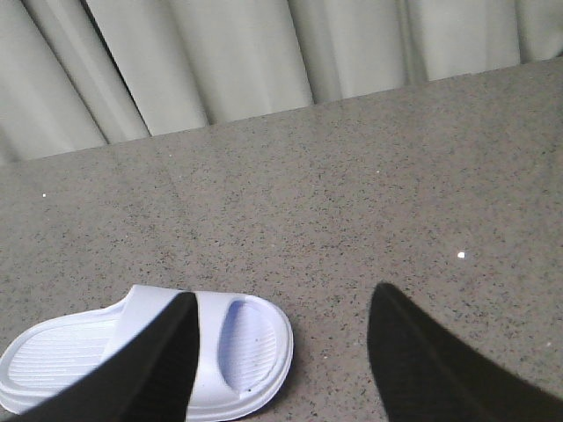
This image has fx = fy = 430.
### how far away is the point at (x=515, y=357) from the camera in this shot
roughly 284 mm

### For the log: distance between the point at (x=515, y=357) and the point at (x=51, y=409)?
roughly 295 mm

### From where this photo was taken, how far away is the point at (x=51, y=409)?
roughly 66 mm

### Is the point at (x=228, y=353) nearer the camera than the point at (x=24, y=340), or is it the reverse?
the point at (x=228, y=353)

### Estimate the camera's range to the point at (x=16, y=374).
roughly 337 mm

### What is the distance between the camera and the point at (x=207, y=395)?
roughly 281 mm

